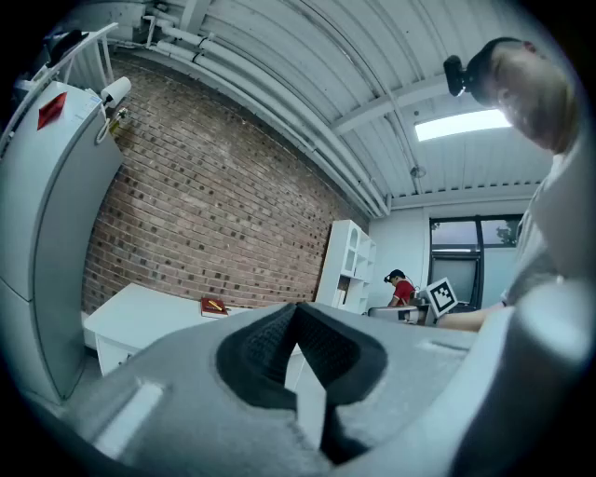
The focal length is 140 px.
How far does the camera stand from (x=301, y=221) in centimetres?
155.4

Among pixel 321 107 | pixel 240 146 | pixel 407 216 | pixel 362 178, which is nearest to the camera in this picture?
pixel 240 146

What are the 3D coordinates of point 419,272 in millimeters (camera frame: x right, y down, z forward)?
(1931, 569, 1797)

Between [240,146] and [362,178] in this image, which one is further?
[362,178]

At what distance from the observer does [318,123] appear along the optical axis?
1.13 meters

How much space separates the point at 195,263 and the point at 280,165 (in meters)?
1.21

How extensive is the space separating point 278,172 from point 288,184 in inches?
6.28

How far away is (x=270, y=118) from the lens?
1.22 meters

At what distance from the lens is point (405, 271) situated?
195.0 cm

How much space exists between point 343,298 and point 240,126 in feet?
7.03

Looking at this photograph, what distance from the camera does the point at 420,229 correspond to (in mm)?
1990

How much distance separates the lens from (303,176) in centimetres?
157.5

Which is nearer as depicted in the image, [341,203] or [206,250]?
[206,250]

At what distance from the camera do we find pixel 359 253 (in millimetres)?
1782

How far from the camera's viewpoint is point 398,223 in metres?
2.31

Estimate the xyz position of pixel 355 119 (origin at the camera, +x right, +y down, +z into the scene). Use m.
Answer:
(0.583, -1.199, 1.133)

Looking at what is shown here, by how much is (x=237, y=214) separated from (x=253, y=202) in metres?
0.18

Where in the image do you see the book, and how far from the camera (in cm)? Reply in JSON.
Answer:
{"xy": [209, 308], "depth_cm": 78.7}
